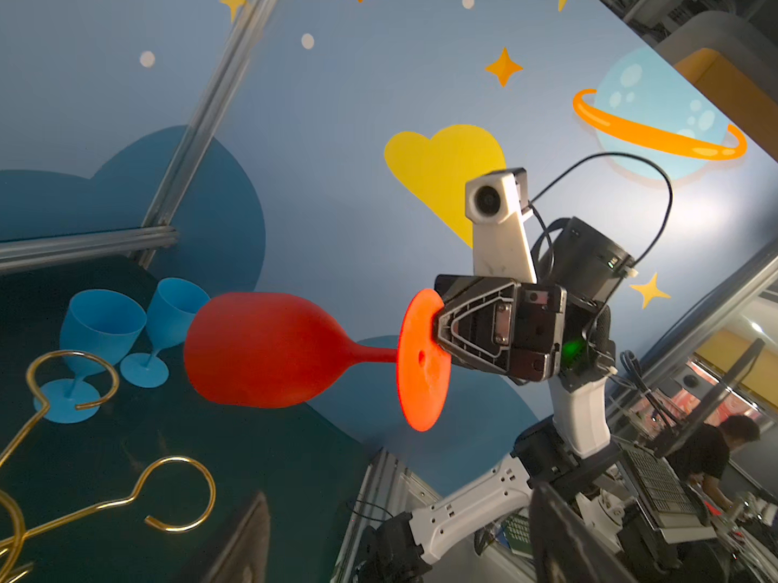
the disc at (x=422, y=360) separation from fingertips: 4.3 in
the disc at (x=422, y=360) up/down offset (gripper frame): down: 1.3 in
